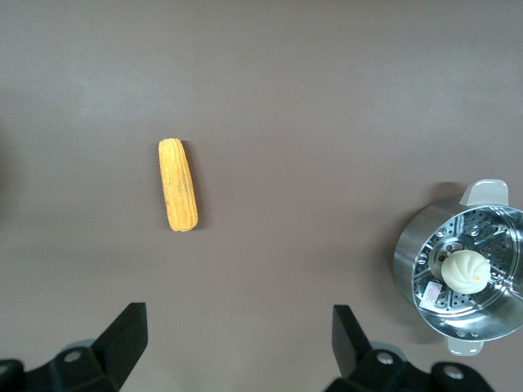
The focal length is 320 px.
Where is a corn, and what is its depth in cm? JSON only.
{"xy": [176, 181], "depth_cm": 50.9}
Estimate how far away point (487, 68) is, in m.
0.53
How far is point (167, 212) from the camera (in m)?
0.53
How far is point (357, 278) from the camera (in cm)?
59.6
